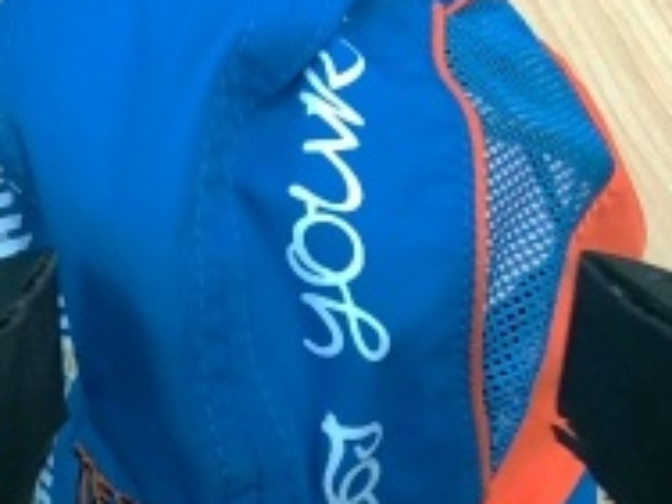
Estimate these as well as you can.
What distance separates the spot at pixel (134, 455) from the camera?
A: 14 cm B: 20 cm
A
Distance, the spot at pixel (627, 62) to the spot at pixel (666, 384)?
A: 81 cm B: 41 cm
B
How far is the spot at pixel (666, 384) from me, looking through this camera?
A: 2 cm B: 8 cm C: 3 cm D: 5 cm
B
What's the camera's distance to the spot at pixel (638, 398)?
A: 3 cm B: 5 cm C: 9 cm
C
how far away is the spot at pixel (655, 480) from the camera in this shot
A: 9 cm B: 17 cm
A
